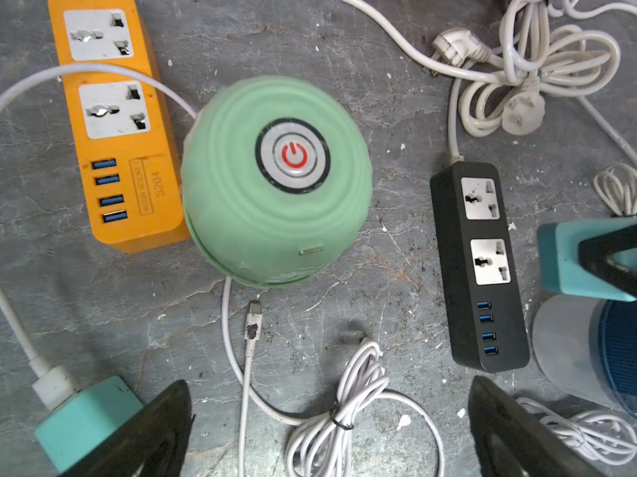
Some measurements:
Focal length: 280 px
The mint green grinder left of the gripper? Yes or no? Yes
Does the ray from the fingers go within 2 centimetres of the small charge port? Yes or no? No
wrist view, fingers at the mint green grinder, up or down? Up
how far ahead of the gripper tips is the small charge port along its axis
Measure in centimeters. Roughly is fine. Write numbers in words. Three centimetres
